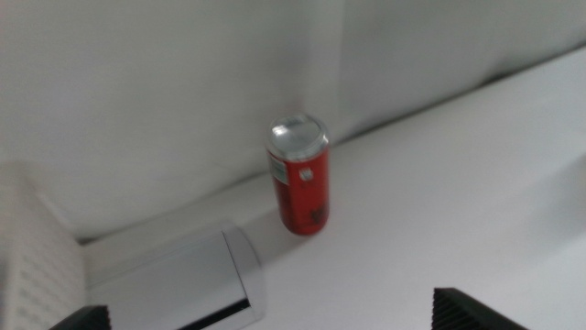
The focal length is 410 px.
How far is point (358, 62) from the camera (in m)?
0.426
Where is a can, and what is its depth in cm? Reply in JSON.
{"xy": [298, 141], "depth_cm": 36.6}
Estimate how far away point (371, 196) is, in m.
0.491
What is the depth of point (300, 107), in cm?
44.6
